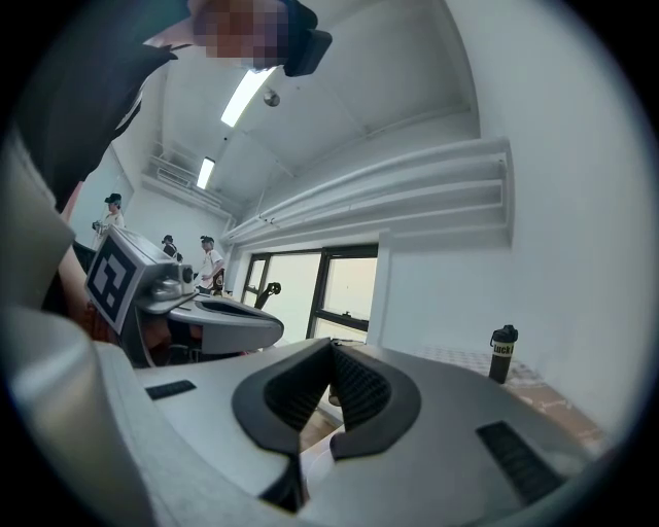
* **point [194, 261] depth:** 10.7 ft
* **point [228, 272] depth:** 13.1 ft
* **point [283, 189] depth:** 9.2 ft
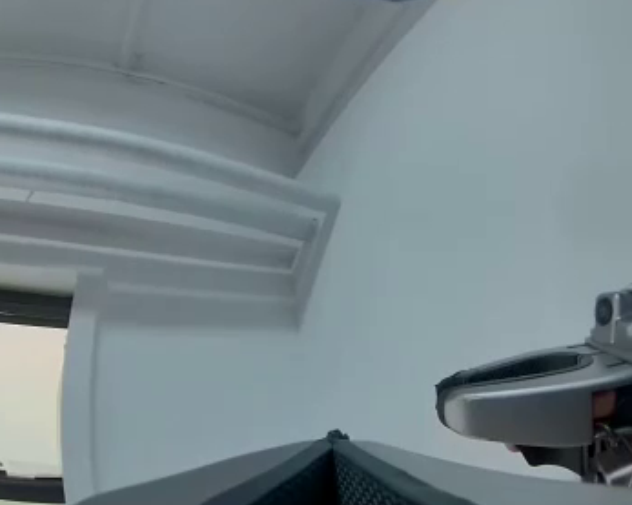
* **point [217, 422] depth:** 3.3 ft
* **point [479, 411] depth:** 0.4 ft
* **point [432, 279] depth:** 2.5 ft
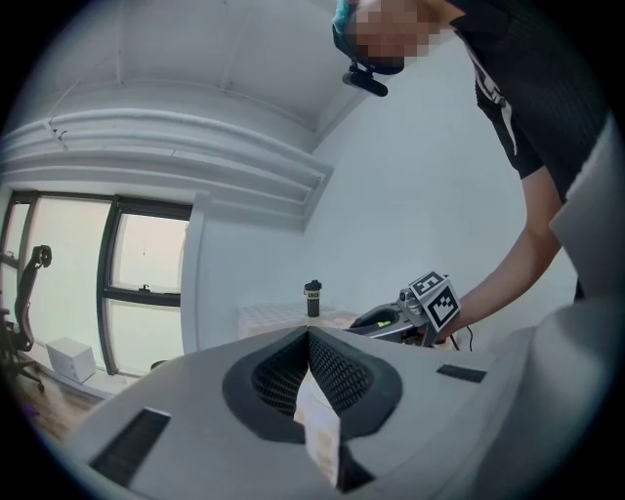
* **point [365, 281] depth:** 2.8 ft
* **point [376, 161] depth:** 2.7 ft
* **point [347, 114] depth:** 3.5 ft
